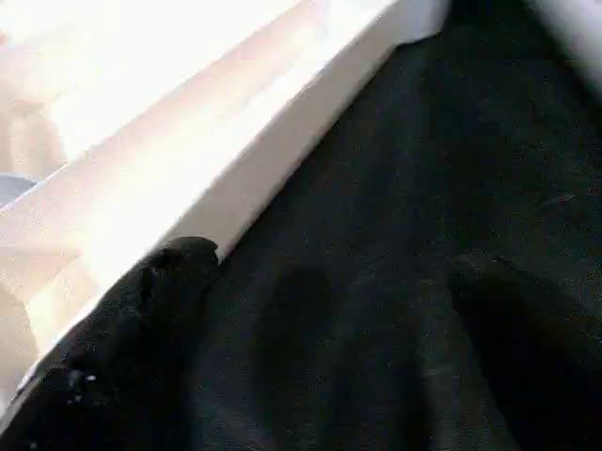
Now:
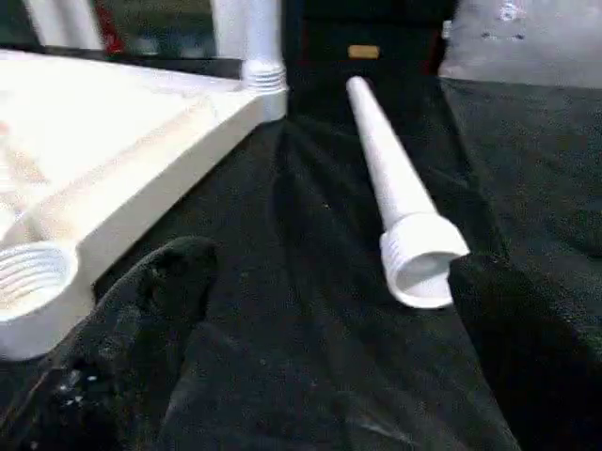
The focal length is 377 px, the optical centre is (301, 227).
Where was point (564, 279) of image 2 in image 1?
out of view
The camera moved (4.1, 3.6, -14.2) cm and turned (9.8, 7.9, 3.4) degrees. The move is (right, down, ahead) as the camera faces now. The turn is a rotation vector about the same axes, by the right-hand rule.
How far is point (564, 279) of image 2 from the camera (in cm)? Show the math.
In image 1: out of view, so can't triangulate
Estimated depth ≈ 27.0 cm
